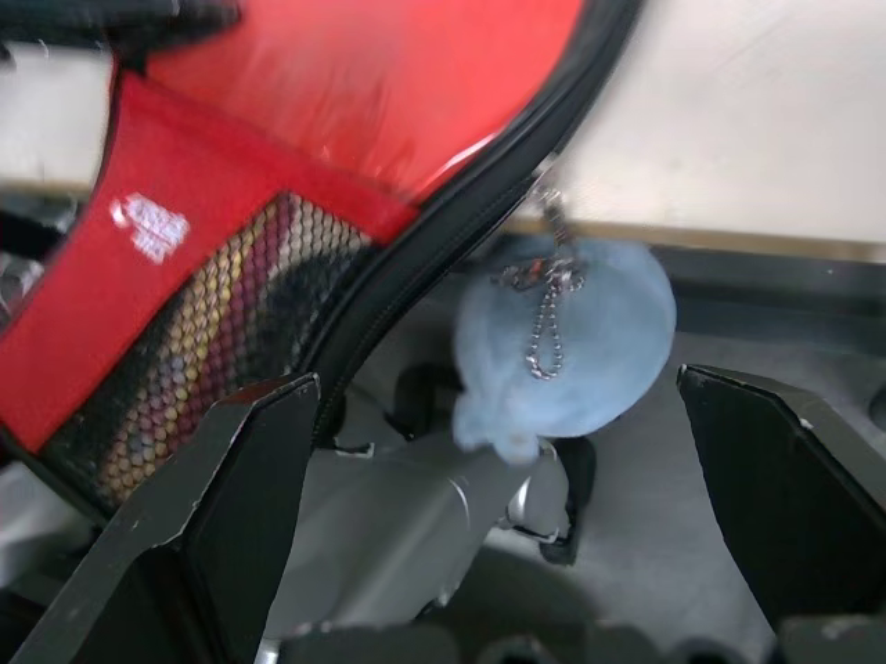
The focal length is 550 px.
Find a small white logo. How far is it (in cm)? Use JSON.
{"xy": [161, 228], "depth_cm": 16.9}
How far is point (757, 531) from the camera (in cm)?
7.8
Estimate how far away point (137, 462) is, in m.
0.16
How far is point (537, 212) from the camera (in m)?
0.15
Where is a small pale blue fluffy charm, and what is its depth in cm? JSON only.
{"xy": [551, 374], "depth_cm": 18.7}
